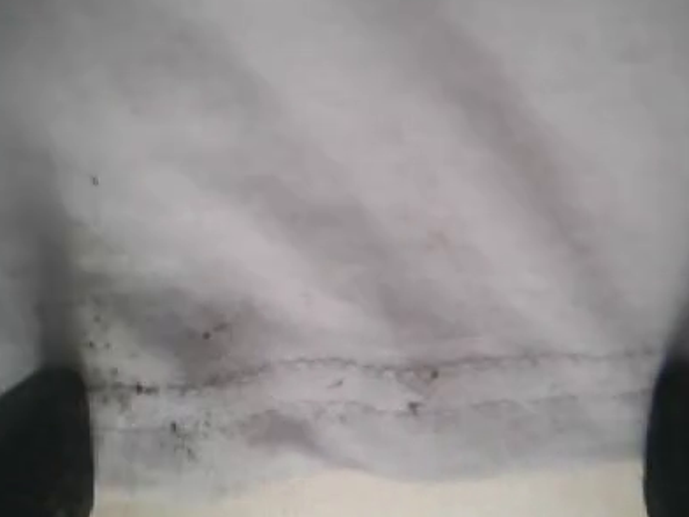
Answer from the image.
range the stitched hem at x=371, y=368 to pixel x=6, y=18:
65 mm
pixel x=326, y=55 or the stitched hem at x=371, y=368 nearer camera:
Pixel x=326, y=55
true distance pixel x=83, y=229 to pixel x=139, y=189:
10 mm
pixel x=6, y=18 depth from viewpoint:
96 mm
